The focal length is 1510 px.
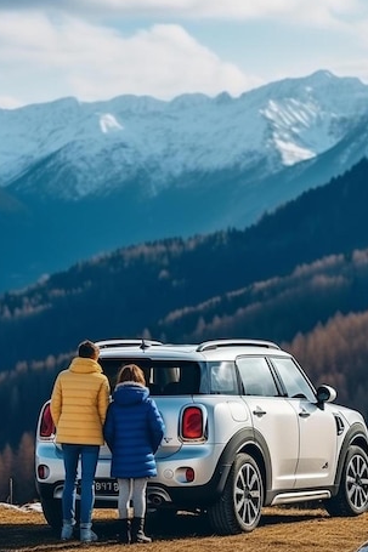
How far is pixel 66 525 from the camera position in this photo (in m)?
15.6

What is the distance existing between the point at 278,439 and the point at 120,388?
2.22 meters

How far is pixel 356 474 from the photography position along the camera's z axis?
60.1 feet

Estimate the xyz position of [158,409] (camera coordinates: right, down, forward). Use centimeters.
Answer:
(-26, 138, 1559)

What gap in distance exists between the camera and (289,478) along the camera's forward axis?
16872 mm

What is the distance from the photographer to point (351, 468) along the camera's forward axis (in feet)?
59.7

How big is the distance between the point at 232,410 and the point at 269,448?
88 cm

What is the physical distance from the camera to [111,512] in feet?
63.9

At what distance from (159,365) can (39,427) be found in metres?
1.51

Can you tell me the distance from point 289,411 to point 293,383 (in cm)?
66

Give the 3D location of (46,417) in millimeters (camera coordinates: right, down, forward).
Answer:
(-1492, 1546, 16425)

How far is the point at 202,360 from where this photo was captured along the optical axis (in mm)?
16009

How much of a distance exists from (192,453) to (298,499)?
7.17 ft

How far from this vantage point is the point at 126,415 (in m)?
15.3

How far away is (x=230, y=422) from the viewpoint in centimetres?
1574

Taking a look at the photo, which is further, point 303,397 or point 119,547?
point 303,397

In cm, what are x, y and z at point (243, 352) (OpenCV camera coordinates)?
(67, 86, 1693)

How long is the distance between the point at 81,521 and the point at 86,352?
5.69 feet

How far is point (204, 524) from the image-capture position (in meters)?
16.5
